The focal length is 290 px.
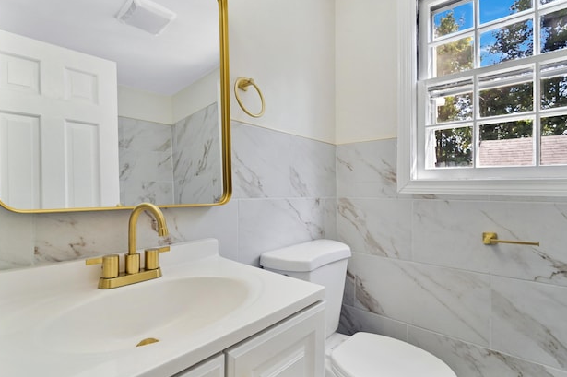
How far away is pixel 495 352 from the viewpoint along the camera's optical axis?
4.10 feet

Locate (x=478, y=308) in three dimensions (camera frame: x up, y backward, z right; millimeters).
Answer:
(-527, -1290, 859)

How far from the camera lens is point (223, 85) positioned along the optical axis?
1.10m

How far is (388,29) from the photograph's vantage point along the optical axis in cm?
154

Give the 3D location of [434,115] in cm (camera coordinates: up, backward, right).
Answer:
(37, -150, 77)

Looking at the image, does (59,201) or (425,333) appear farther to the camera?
(425,333)

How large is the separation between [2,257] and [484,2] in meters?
2.01

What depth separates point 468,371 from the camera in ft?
4.29

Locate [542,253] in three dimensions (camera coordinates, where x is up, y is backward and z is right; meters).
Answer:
(-0.25, -1.16, 1.02)

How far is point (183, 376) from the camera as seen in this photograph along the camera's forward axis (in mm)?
458

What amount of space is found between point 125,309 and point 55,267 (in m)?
0.20

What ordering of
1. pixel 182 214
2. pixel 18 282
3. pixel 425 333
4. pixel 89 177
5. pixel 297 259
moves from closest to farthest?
pixel 18 282 → pixel 89 177 → pixel 182 214 → pixel 297 259 → pixel 425 333

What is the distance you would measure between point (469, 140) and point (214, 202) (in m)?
1.21

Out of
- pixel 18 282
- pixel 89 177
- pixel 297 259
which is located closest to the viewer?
pixel 18 282

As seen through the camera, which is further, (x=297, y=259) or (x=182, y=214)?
(x=297, y=259)

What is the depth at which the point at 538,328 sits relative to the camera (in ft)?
3.82

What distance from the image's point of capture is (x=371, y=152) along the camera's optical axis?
1598mm

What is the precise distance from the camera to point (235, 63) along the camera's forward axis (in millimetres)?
1172

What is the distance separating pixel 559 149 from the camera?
118cm

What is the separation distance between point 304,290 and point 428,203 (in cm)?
97

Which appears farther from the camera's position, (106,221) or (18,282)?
(106,221)

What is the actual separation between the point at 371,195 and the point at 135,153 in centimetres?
117

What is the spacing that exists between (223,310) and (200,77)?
2.61ft
